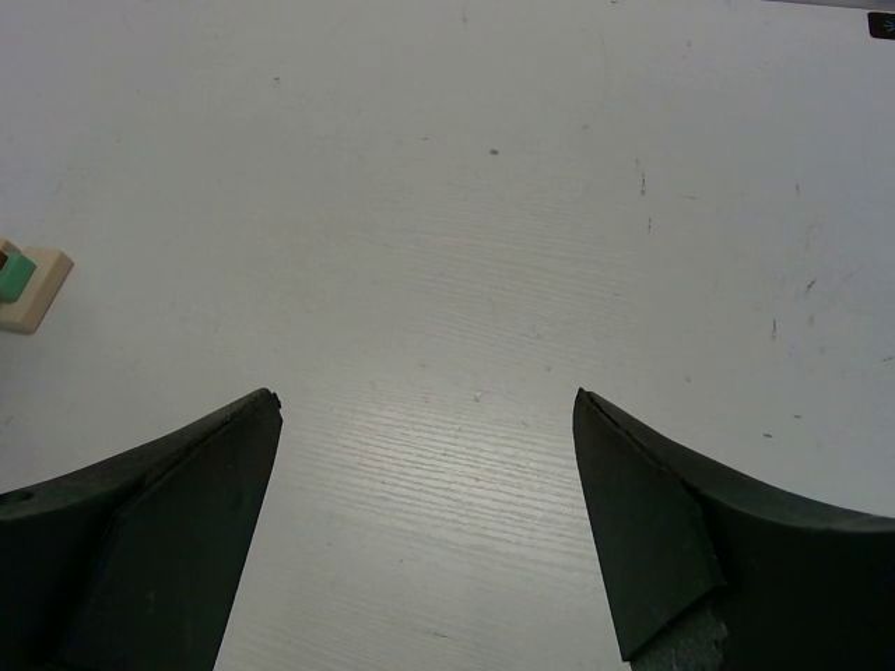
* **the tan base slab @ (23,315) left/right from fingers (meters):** left 0.281
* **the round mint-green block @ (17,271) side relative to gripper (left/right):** left
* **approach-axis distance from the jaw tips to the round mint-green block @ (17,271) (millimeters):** 186
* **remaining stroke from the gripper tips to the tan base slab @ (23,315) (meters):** 0.162
